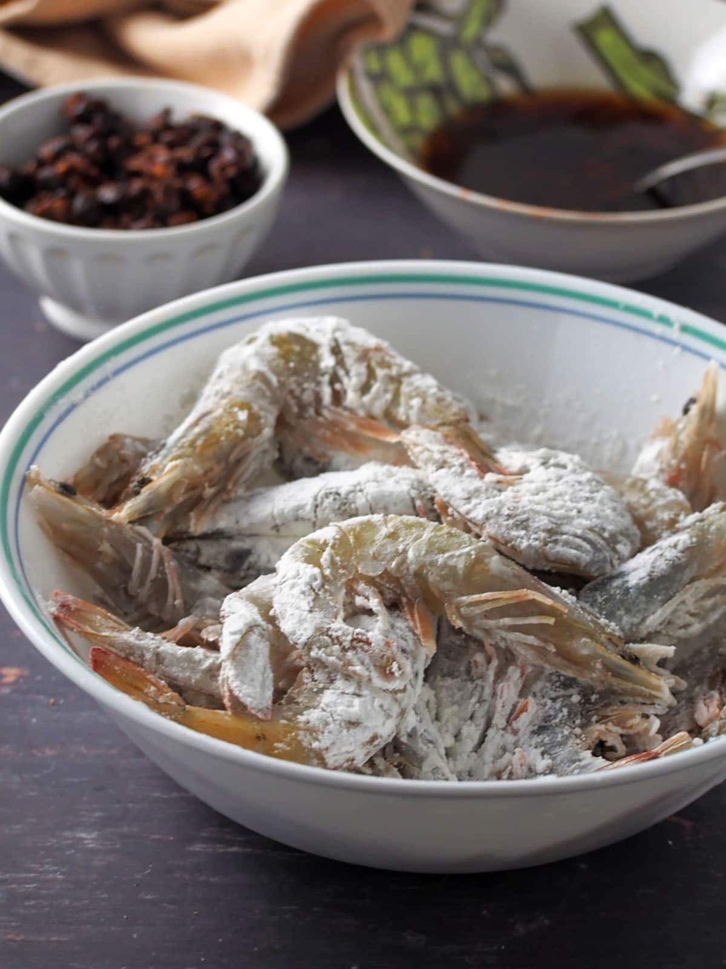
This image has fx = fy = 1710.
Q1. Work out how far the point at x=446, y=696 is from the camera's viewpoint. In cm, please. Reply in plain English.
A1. I'd say 40.7 centimetres.

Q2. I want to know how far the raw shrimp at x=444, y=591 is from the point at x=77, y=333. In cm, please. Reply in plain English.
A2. Around 24.6 centimetres.

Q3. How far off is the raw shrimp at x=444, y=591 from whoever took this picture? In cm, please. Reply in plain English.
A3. It's roughly 40.4 centimetres from the lens.

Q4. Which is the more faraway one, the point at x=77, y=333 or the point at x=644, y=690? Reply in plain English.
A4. The point at x=77, y=333 is the farther one.

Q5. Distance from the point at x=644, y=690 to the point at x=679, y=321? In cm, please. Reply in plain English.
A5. approx 12.7 centimetres

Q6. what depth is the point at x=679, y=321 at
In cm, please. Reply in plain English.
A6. Approximately 48.2 centimetres.

